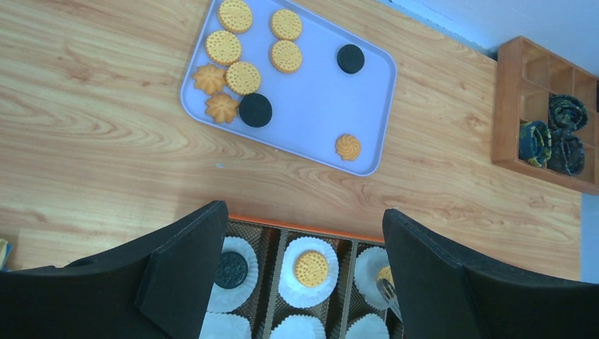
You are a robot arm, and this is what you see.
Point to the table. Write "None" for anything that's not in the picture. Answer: <304, 212>
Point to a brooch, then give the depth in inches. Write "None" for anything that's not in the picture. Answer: None
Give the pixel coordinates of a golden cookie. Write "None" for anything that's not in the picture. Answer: <383, 275>
